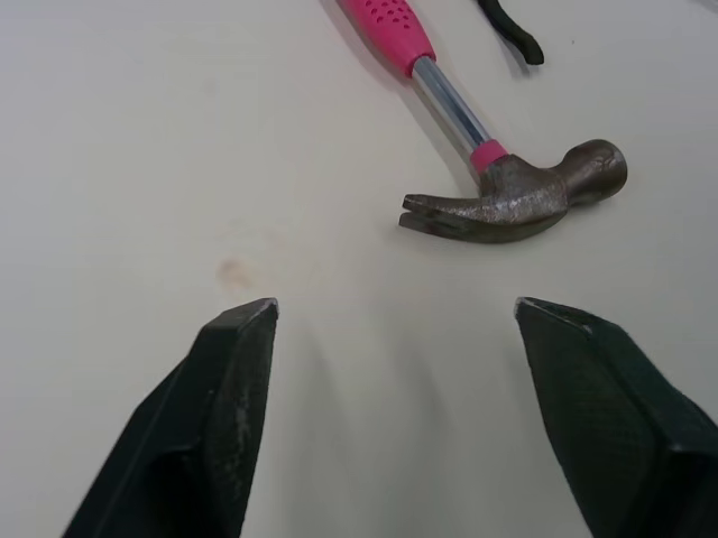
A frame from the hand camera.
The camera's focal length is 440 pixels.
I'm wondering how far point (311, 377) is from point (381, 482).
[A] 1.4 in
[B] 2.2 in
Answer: [A] 1.4 in
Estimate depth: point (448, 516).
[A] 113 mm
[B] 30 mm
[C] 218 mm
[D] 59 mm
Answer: [A] 113 mm
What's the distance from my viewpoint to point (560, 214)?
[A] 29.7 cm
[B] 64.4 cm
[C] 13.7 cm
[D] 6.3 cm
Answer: [C] 13.7 cm
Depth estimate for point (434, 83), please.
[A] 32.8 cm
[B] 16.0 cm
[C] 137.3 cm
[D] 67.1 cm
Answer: [B] 16.0 cm
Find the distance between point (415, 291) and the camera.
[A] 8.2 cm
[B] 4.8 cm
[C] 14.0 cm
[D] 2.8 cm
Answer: [C] 14.0 cm
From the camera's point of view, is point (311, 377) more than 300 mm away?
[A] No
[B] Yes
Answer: [A] No
